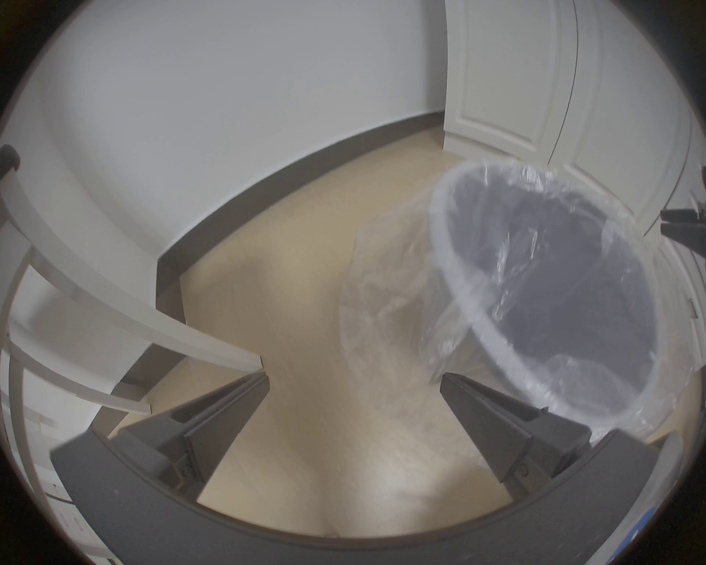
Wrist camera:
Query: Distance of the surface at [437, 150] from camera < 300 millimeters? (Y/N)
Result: N
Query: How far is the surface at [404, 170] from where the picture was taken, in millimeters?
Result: That's 573 millimeters.
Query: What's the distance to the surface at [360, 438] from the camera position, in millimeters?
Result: Close to 231 millimeters.
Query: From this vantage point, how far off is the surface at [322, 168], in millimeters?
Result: I'd say 601 millimeters.
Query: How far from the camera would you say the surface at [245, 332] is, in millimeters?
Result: About 345 millimeters.
